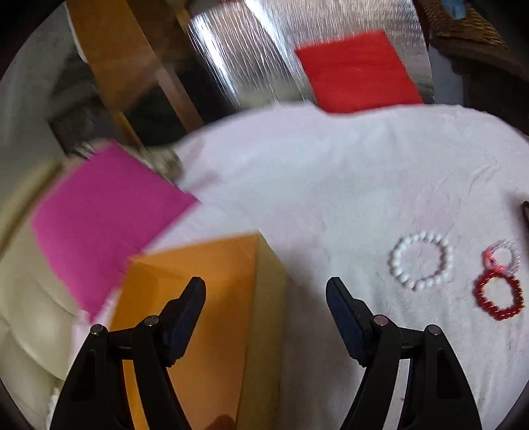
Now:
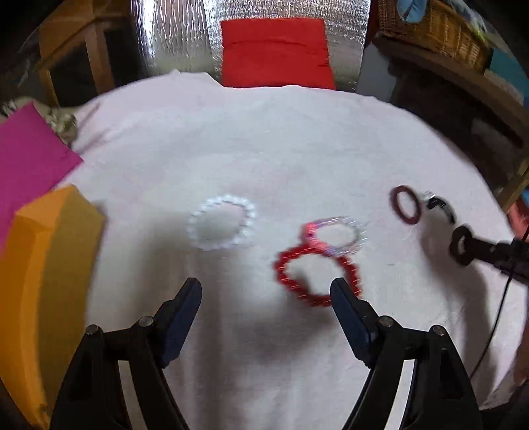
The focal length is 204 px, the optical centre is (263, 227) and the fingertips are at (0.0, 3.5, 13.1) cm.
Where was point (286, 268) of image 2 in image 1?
[483, 293]
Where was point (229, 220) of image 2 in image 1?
[431, 257]
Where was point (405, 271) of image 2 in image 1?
out of view
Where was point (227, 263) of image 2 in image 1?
[444, 297]
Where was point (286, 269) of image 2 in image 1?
[483, 293]
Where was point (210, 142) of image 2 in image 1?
[366, 176]
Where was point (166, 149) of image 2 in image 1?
[317, 186]
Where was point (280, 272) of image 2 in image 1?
[480, 297]
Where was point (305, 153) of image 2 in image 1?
[453, 179]
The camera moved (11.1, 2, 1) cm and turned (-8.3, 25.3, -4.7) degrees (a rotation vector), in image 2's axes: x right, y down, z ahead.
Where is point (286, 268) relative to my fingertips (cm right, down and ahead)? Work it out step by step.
Same point in image 1: (483, 293)
Lens distortion: too large to triangulate
Depth ≈ 16.1 cm
Right of the camera = (x - centre x) * depth / focal length = (286 - 263) * 16.1 / 204 = 1.8 cm
Down from the camera = (y - centre y) * depth / focal length = (268 - 227) * 16.1 / 204 = 3.2 cm
Offset = (right, down, depth) - fingertips = (1.8, 3.2, 16.1) - (0.0, 3.5, 13.1) = (1.8, -0.3, 3.0) cm
Between the fingers? no
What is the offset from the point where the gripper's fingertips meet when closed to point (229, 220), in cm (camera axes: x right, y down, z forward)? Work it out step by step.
Same point in image 1: (431, 257)
Lens distortion: too large to triangulate
Depth ≈ 19.0 cm
Right of the camera = (x - centre x) * depth / focal length = (229 - 263) * 19.0 / 204 = -3.2 cm
Down from the camera = (y - centre y) * depth / focal length = (220 - 227) * 19.0 / 204 = -0.7 cm
Offset = (right, down, depth) - fingertips = (-3.2, -0.7, 19.0) - (0.0, 3.5, 13.1) = (-3.2, -4.2, 5.9) cm
Between the fingers? no
